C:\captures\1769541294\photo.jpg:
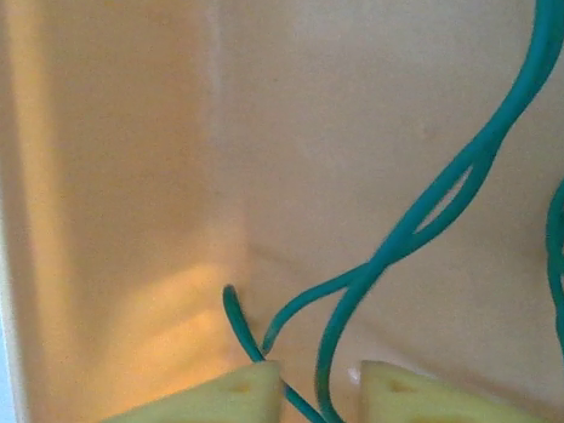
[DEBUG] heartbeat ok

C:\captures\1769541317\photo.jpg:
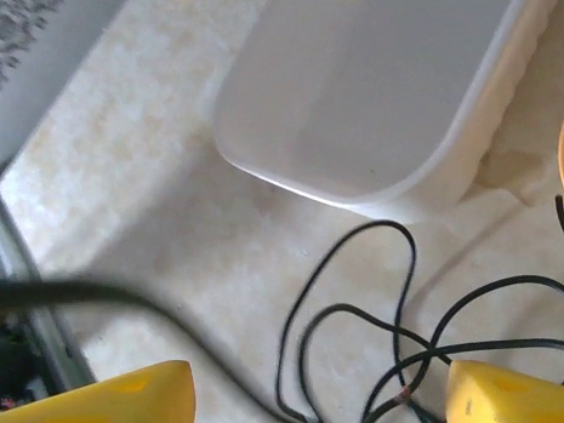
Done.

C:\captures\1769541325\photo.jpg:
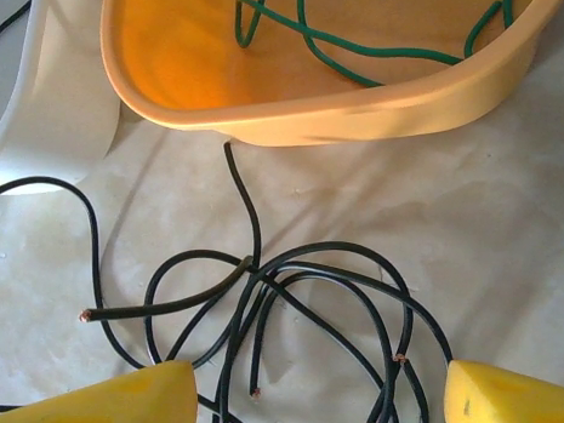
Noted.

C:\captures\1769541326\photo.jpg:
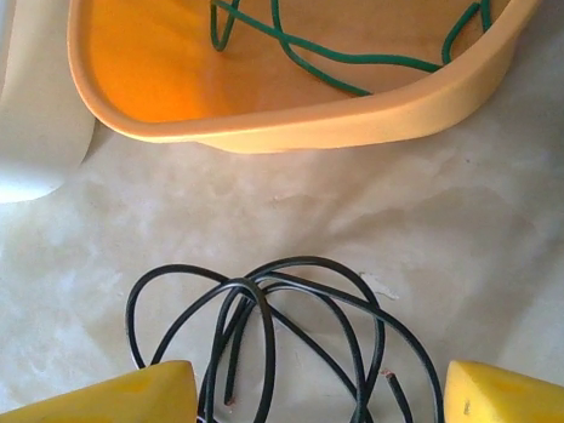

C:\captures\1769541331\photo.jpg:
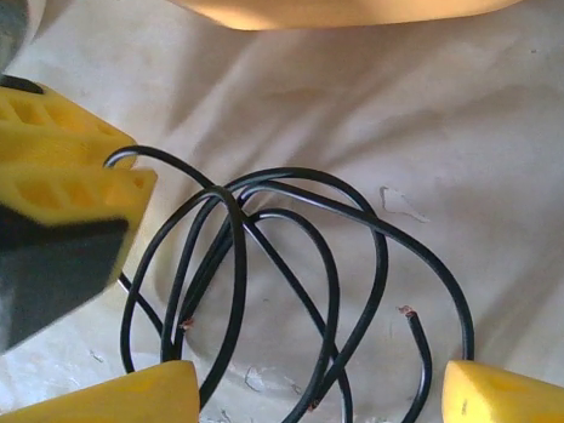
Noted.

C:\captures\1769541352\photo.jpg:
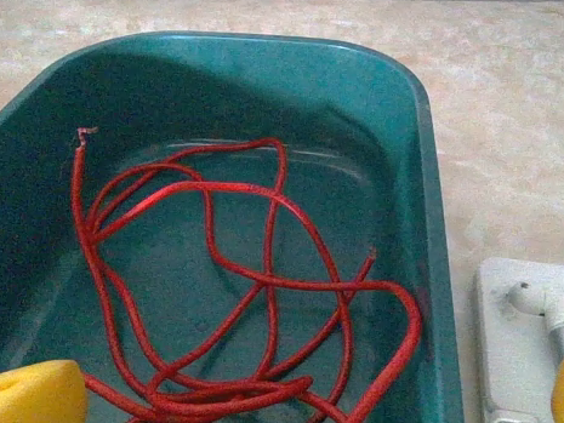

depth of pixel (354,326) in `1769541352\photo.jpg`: 7.2 inches.
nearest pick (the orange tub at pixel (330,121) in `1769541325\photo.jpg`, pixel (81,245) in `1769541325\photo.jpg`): The orange tub at pixel (330,121) in `1769541325\photo.jpg`.
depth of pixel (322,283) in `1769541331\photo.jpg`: 6.1 inches.
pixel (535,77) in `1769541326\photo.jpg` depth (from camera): 6.5 inches.
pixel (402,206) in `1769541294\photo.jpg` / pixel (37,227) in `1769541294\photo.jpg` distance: 3.5 inches.
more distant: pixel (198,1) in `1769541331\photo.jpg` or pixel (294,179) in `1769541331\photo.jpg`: Pixel (294,179) in `1769541331\photo.jpg`.
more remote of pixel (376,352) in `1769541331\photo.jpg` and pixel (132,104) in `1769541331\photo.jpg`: Pixel (132,104) in `1769541331\photo.jpg`.
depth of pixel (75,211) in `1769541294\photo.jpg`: 4.7 inches.
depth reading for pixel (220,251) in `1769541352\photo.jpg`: 8.5 inches.
